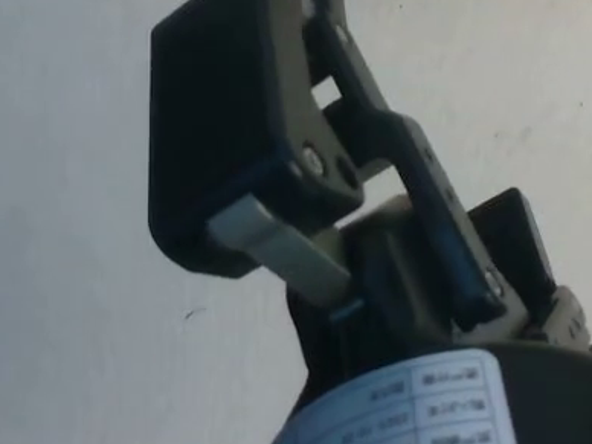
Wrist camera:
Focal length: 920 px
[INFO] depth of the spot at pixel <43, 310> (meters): 0.621
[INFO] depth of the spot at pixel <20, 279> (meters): 0.611
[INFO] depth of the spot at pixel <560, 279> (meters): 0.629
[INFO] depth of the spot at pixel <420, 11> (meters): 0.549
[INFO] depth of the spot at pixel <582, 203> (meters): 0.606
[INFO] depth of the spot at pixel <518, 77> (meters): 0.569
